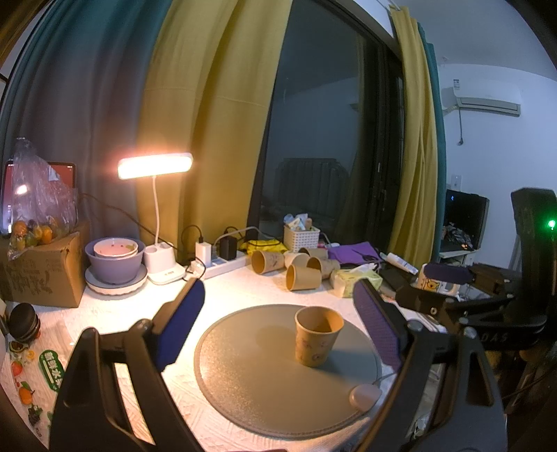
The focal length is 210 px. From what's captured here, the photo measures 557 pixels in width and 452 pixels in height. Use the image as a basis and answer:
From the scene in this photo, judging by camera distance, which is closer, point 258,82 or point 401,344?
point 401,344

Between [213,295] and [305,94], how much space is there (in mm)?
880

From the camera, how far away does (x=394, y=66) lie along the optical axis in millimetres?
991

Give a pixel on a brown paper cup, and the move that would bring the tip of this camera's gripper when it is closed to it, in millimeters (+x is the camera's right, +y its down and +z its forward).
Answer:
[318, 336], offset (55, 116, 128)

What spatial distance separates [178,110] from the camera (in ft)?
1.418

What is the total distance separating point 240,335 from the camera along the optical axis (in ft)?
1.142

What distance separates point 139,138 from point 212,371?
1.694 ft

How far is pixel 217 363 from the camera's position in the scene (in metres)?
0.272

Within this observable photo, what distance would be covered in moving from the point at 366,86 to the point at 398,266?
1224 mm

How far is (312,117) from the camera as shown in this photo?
2.915ft

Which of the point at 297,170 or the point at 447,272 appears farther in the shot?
the point at 297,170

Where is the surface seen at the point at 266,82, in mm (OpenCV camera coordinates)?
(-31, -422, 526)

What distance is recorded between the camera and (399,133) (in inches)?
42.89

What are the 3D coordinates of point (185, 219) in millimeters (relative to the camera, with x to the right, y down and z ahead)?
(-265, -16, 576)

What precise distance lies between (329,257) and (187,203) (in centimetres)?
49.5

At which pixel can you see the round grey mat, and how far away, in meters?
[265,376], 0.260 meters

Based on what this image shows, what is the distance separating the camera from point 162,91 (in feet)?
1.270

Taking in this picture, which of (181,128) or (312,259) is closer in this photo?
(181,128)

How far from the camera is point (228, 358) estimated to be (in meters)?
0.286
